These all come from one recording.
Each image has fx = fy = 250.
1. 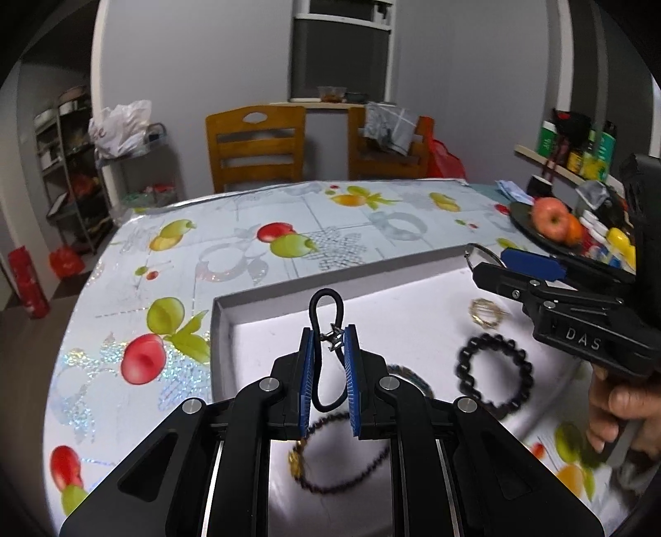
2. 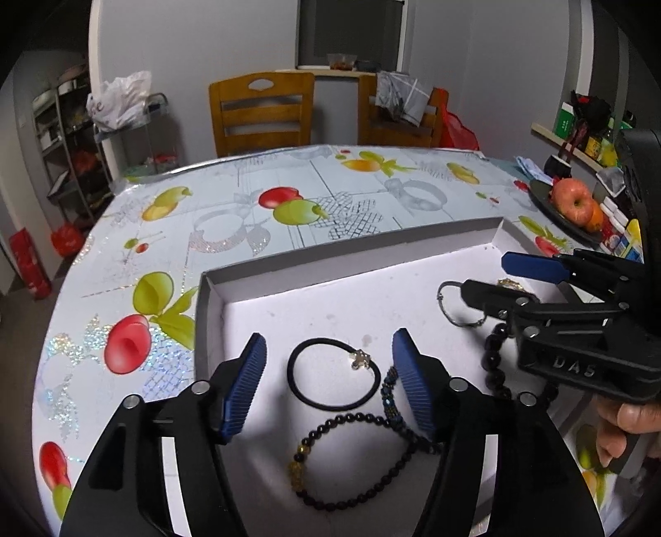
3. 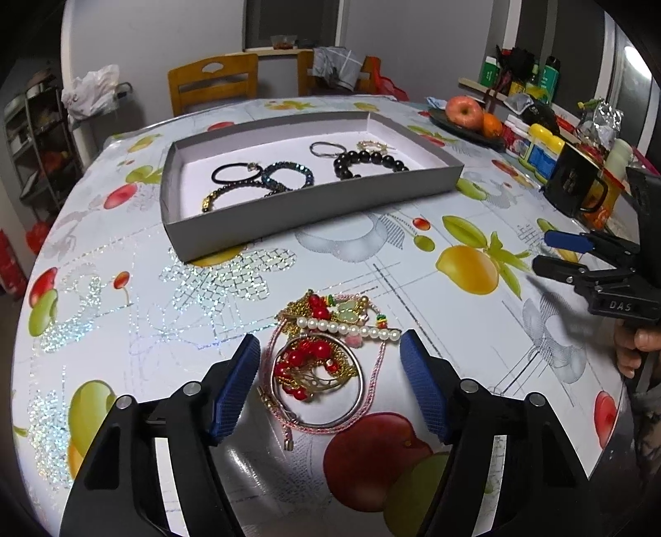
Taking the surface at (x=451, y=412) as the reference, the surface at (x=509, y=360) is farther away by 6.8 centimetres.
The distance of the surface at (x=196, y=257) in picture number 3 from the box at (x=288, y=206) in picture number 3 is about 7.8 centimetres.
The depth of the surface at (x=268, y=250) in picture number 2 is 22.8 centimetres.
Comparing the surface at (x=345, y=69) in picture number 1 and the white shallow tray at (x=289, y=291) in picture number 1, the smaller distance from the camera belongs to the white shallow tray at (x=289, y=291) in picture number 1.
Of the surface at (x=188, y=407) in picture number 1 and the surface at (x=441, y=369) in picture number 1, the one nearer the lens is the surface at (x=188, y=407) in picture number 1.
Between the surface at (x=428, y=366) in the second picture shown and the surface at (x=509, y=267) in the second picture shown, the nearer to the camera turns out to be the surface at (x=428, y=366) in the second picture shown.
